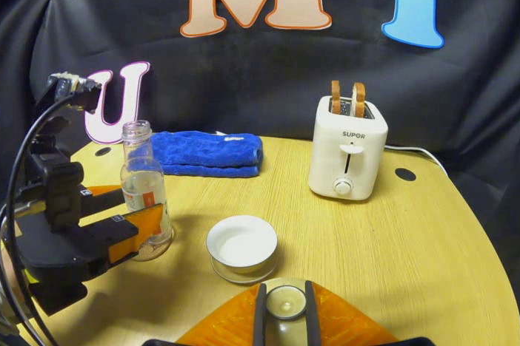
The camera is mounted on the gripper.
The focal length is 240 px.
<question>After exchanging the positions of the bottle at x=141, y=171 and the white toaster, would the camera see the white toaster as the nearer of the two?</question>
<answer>Yes.</answer>
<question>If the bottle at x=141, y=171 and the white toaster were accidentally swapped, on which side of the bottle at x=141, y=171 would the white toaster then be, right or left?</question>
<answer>Left.</answer>
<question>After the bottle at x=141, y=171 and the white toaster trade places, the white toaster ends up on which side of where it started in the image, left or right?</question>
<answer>Left.</answer>
